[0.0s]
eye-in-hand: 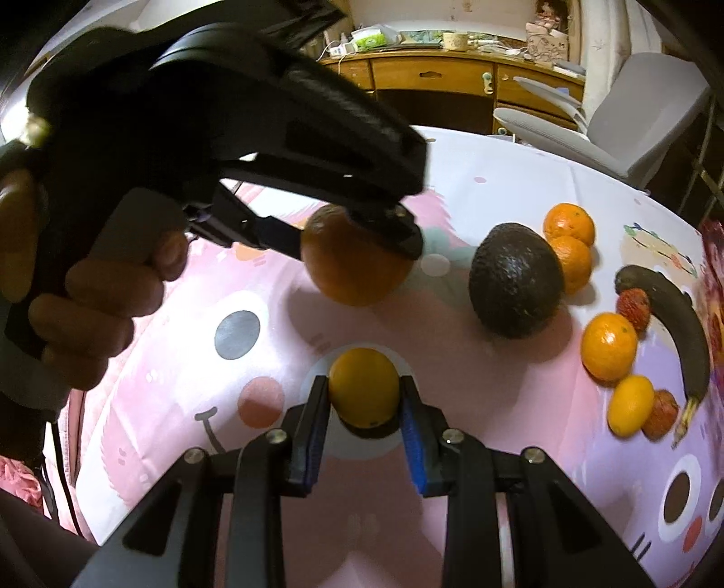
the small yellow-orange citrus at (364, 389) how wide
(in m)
0.029 meters

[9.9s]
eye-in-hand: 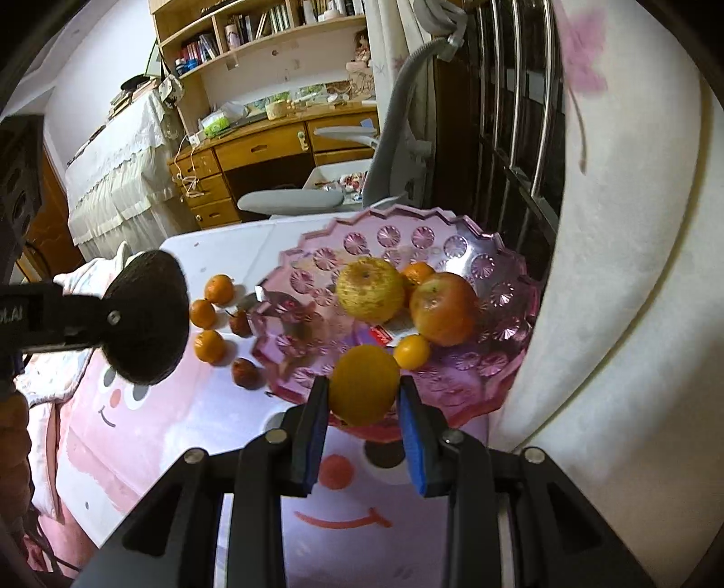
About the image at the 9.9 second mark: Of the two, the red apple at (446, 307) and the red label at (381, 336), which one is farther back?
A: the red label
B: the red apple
A

